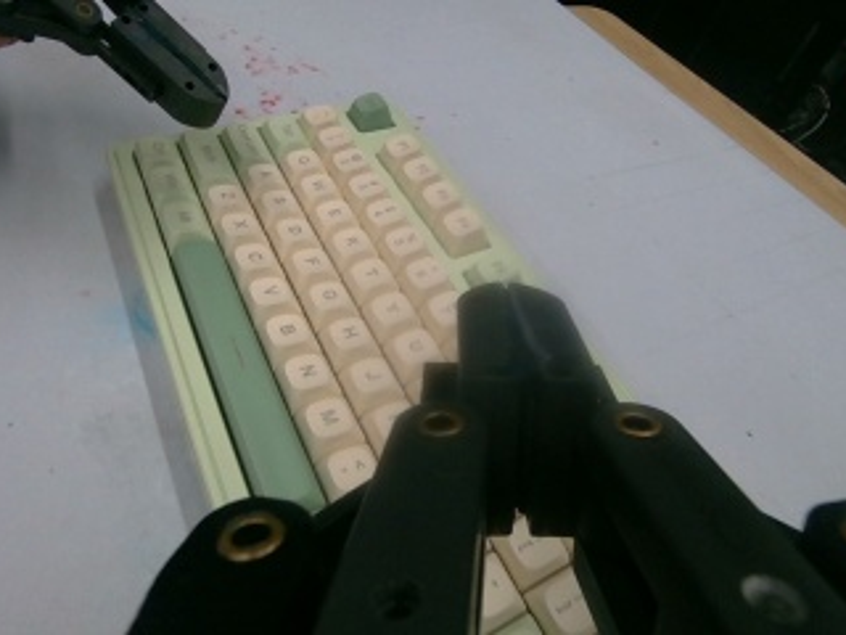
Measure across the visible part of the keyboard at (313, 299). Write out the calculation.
Actual span ≈ 13.9 cm
Edges: (160, 343), (509, 245)
Span in pixels = √((509 - 160)² + (343 - 245)²) = 362 px
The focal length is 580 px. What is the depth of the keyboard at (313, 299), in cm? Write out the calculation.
Distance from the camera = focal length × actual span / span in pixels = 580 × 13.9 / 362 = 22.3 cm
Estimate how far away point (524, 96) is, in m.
0.408
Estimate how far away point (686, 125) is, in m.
0.430
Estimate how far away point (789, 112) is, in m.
1.661
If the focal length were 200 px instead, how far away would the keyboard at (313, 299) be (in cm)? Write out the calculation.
Distance from the camera = focal length × actual span / span in pixels = 200 × 13.9 / 362 = 7.7 cm
